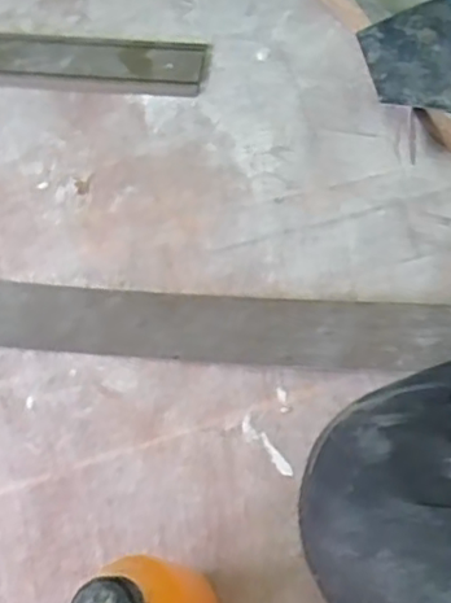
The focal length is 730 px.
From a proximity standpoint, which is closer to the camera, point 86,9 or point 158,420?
point 158,420

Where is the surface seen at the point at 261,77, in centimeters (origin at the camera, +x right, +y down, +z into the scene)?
(3.3, -20.7, 65.6)

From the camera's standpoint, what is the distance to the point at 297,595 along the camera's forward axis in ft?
1.64

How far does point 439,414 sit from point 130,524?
0.24 meters

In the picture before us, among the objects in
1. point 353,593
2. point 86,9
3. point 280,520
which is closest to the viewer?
point 353,593

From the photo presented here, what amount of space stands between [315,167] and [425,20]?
169 millimetres

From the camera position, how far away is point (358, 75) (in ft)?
2.12

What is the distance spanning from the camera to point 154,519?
529 millimetres

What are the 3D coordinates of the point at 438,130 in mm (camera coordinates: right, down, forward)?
(182, -146, 599)

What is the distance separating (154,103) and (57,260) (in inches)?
6.64

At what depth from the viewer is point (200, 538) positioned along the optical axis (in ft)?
1.70

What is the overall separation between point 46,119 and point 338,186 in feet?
0.90

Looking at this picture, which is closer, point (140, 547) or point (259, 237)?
point (140, 547)

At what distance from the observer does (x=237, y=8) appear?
68.9 centimetres

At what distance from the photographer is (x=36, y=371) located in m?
0.58

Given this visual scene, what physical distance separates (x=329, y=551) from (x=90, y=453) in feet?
0.70

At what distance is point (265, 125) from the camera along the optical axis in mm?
636

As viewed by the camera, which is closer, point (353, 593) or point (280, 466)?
point (353, 593)

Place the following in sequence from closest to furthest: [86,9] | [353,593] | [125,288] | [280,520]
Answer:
[353,593] < [280,520] < [125,288] < [86,9]

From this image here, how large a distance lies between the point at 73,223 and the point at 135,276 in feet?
0.24

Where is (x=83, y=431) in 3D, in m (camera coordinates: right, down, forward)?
(-0.102, 0.092, 0.557)

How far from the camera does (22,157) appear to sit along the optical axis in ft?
2.15

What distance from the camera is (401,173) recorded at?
60.1 cm
